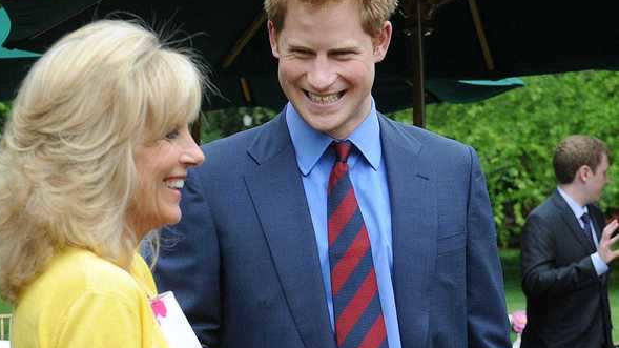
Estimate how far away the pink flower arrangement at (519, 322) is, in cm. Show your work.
Opposite edges: (518, 310), (518, 334)
Physical size ≈ 15.2 cm
Size in the image = 334 - 310 = 24 px
Focal length ≈ 1350 px
Depth = focal length · physical size / size in the image = 1350 · 15.2 / 24 = 855.0 cm
